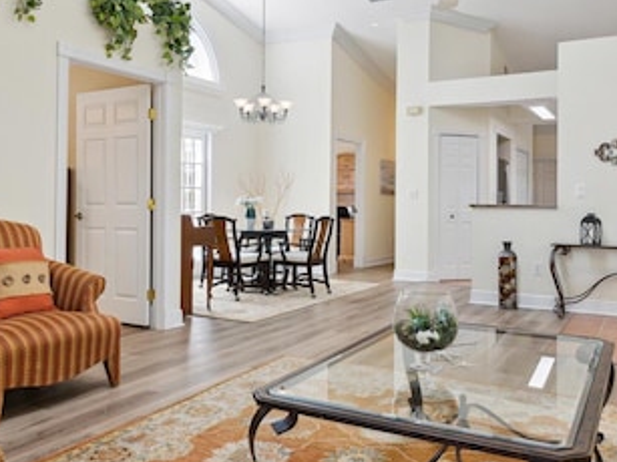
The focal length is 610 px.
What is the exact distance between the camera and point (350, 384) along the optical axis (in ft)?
6.68

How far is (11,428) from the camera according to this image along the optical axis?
292cm

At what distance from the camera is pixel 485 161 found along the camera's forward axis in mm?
8331

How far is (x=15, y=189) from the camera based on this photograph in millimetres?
3985

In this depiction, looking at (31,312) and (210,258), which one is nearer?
(31,312)

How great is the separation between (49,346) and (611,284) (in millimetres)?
4939

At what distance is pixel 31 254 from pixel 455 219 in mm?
6084

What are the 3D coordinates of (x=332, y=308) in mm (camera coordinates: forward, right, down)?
(6197, 251, 773)

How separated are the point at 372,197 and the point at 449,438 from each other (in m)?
8.65

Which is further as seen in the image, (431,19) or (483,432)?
(431,19)

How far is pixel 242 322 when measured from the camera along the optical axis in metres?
5.40

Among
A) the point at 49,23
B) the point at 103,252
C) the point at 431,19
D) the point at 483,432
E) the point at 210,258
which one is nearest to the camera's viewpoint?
the point at 483,432

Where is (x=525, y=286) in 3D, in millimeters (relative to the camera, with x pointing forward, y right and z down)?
(6166, 2222, 556)

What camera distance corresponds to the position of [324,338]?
15.8 ft

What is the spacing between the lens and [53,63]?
4.17m

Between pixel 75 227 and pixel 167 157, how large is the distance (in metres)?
1.10

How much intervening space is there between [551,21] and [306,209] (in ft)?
14.2

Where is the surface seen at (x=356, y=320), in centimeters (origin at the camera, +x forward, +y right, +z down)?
(553, 44, 80)

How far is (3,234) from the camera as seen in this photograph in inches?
145

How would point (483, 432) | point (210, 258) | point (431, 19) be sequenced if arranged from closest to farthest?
point (483, 432) < point (210, 258) < point (431, 19)

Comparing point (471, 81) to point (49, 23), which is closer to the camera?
point (49, 23)

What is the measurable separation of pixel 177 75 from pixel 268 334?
7.52 feet

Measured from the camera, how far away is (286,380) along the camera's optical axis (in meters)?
2.00
